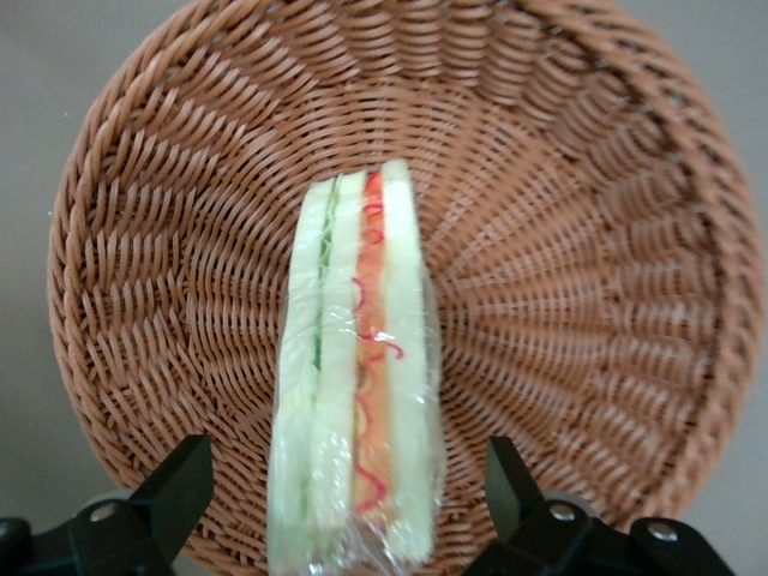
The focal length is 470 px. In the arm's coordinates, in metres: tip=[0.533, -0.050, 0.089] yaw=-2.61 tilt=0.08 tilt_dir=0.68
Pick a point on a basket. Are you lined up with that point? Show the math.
Basket: pixel (591, 239)
Going straight down, the gripper lands at: (352, 443)
Error right in the picture ≈ 0.102 m
Error up in the picture ≈ 0.067 m
Picture right, in the arm's axes = (cos(yaw), sin(yaw)) = (cos(-2.61), sin(-2.61)) = (-0.862, -0.507)
Picture up, in the arm's axes = (-sin(yaw), cos(yaw)) = (0.507, -0.862)
Move = error right · picture right + error up · picture up = 0.102 · (-0.862, -0.507) + 0.067 · (0.507, -0.862) = (-0.054, -0.109) m
Target = tip + move = (0.533, -0.050) + (-0.054, -0.109) = (0.479, -0.159) m
Length of the move = √((-0.054)² + (-0.109)²) = 0.122 m
Lined up (within 0.02 m)? 0.122 ≥ 0.02, so no
